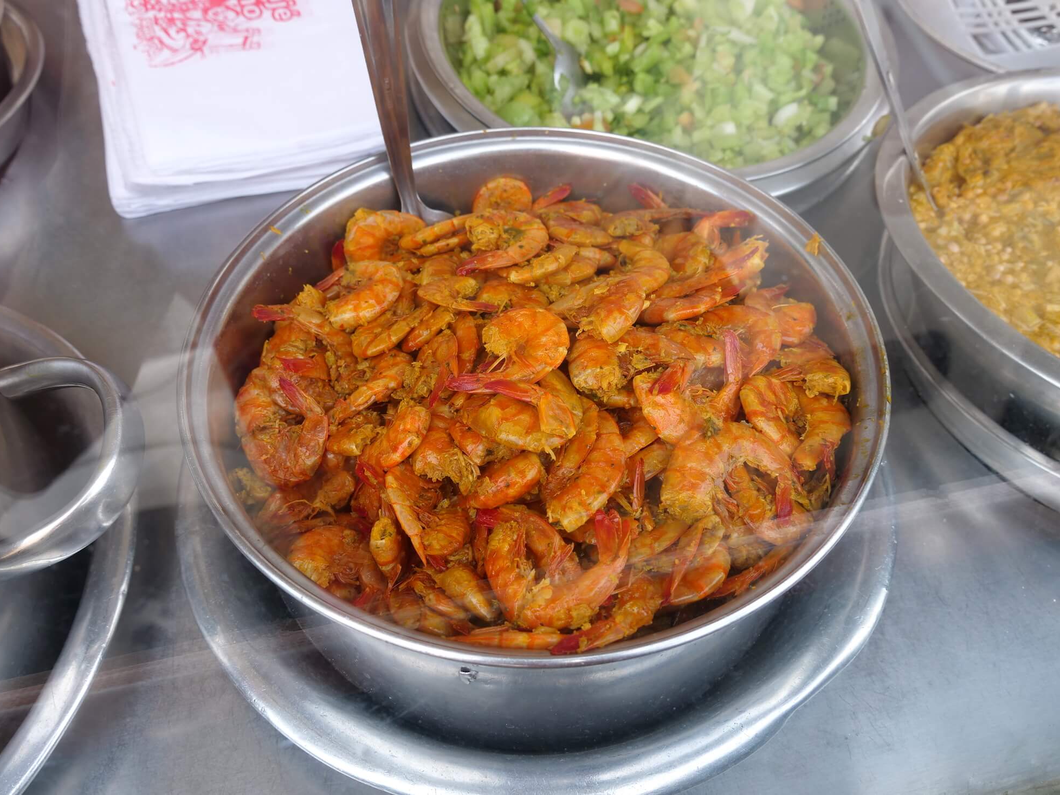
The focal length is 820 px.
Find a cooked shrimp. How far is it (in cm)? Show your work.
Position in the image: (715, 466)
Opposite edges: (661, 489), (779, 448)
Size in the image = sqrt((779 - 661)**2 + (489 - 448)**2) = 125 px
True size ~ 5.6 cm
Distance from the camera = focal length * true size / size in the image = 820 * 5.6 / 125 = 36.7 cm
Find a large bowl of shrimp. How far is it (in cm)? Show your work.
Position in the image: (536, 425)
Opposite edges: (183, 434), (885, 420)
Size in the image = sqrt((885 - 183)**2 + (434 - 420)**2) = 702 px
True size ~ 32.9 cm
Distance from the camera = focal length * true size / size in the image = 820 * 32.9 / 702 = 38.4 cm
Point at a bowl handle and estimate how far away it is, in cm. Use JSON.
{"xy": [90, 495], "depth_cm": 32.4}
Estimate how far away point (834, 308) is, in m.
0.41
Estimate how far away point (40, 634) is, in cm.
35.9
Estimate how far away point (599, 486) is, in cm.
36.5
